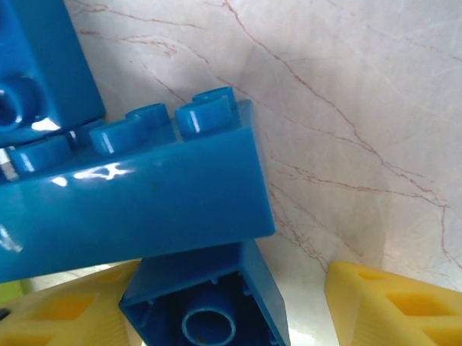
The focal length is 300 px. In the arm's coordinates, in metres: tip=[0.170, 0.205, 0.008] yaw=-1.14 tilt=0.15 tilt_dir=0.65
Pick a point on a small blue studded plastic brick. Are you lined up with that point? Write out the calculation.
Small blue studded plastic brick: pixel (207, 308)
Going straight down, the gripper lands at: (238, 276)
Error right in the image ≈ -0.006 m
Error up in the image ≈ 0.011 m (as if seen from straight overhead; perspective puts the point's pixel below the landing spot)
Image right, in the arm's axes = (cos(yaw), sin(yaw)) = (cos(-1.14), sin(-1.14)) = (0.418, -0.909)
Image up, in the arm's axes = (-sin(yaw), cos(yaw)) = (0.909, 0.418)
Move = error right × image right + error up × image up = -0.006 × (0.418, -0.909) + 0.011 × (0.909, 0.418) = (0.007, 0.010) m
Target = tip + move = (0.170, 0.205) + (0.007, 0.010) = (0.177, 0.215) m
Distance to move = √(0.007² + 0.010²) = 0.012 m
Lined up (within 0.02 m)? 0.012 < 0.02, so yes
